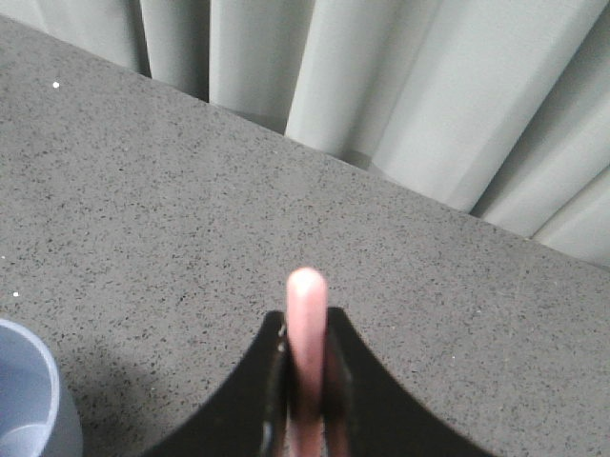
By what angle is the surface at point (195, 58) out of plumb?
2°

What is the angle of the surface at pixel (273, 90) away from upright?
3°

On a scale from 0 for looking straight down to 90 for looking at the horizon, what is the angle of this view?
38°

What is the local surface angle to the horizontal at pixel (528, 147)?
89°

